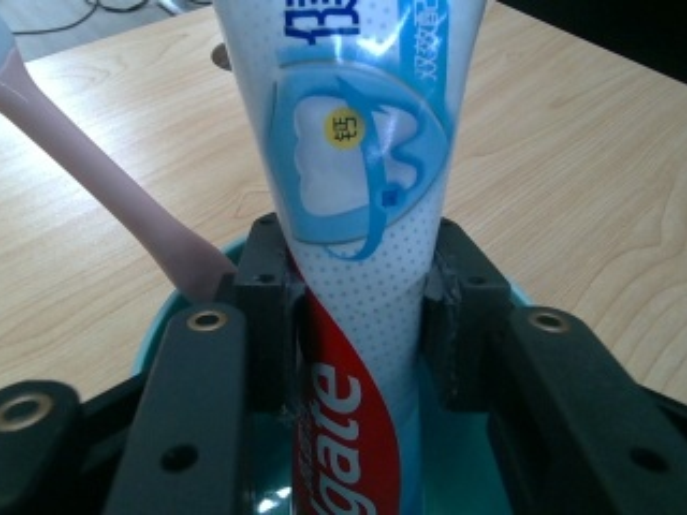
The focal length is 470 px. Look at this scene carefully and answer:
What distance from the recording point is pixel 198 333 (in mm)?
70

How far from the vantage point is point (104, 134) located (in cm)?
27.7

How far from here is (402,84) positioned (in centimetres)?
7.0

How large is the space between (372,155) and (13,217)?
0.768 feet

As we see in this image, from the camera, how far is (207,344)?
6.7cm

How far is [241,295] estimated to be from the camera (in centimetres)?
7.7

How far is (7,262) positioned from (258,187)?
128mm

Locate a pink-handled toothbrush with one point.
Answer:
(82, 170)

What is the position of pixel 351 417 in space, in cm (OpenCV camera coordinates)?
(0.1, 3.0, 8.8)

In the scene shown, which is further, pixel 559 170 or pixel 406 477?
pixel 559 170

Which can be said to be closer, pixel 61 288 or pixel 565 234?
pixel 61 288

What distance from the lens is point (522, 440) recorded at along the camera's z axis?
69 millimetres

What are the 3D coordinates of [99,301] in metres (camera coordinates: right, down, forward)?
(-0.111, 0.020, 0.206)

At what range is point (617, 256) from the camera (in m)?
0.253

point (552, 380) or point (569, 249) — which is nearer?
point (552, 380)

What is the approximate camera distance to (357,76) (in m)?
0.069

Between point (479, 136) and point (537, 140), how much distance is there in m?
0.039

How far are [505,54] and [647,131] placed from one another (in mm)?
122

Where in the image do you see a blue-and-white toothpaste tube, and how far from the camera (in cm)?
(361, 162), 7.4 cm
